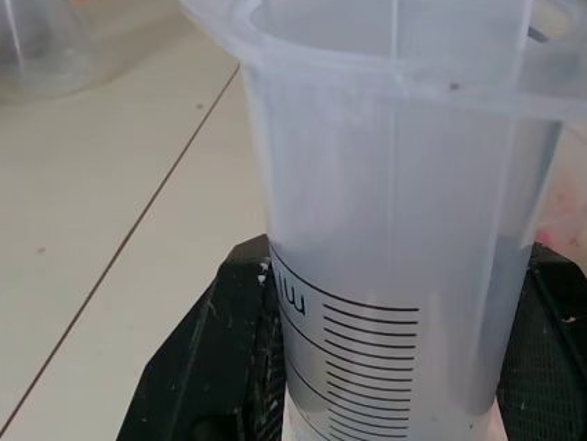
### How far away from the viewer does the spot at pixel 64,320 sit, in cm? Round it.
I'd estimate 28 centimetres.

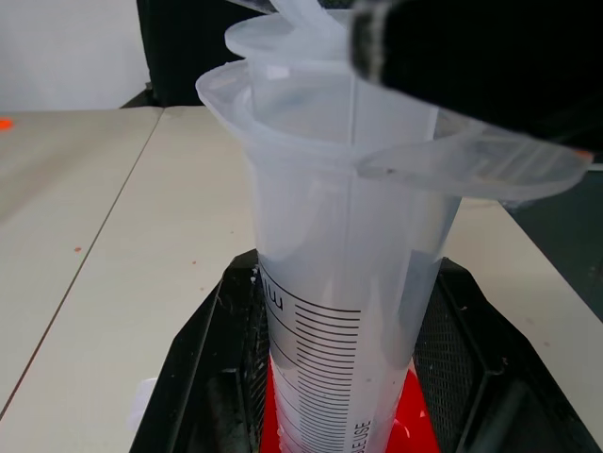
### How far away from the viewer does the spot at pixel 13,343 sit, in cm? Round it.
I'd estimate 25 centimetres.

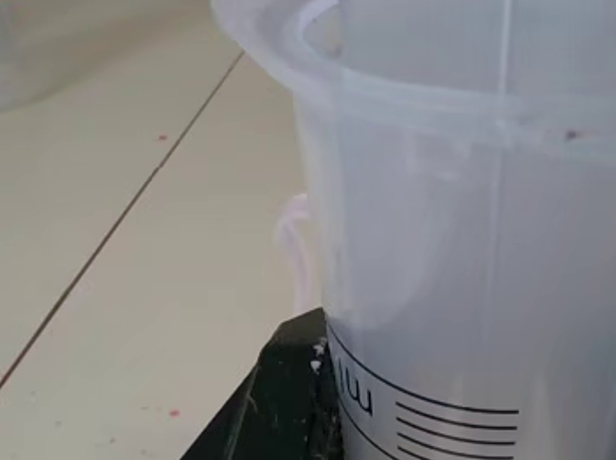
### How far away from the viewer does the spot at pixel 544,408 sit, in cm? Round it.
I'd estimate 6 centimetres.

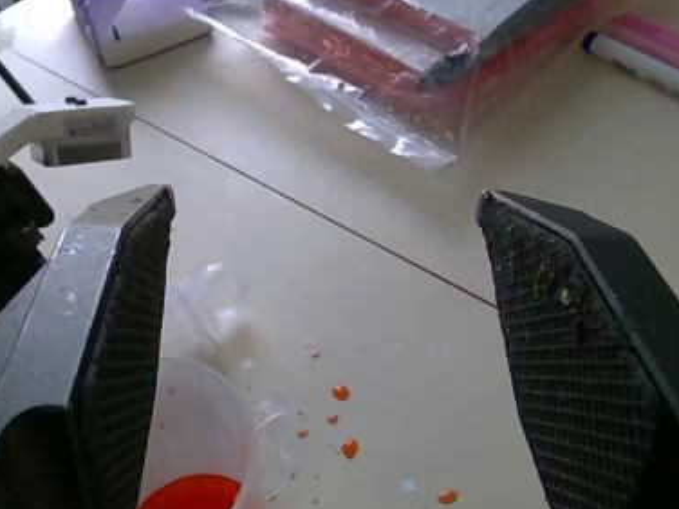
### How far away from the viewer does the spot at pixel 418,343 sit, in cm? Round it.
I'd estimate 34 centimetres.

